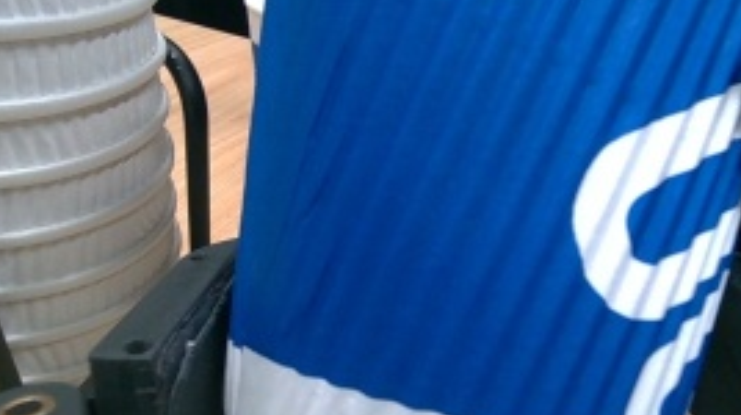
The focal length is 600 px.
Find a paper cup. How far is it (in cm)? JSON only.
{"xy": [510, 56], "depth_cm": 5.2}
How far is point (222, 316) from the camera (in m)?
0.080
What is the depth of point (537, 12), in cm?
5.1
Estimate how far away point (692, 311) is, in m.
0.064
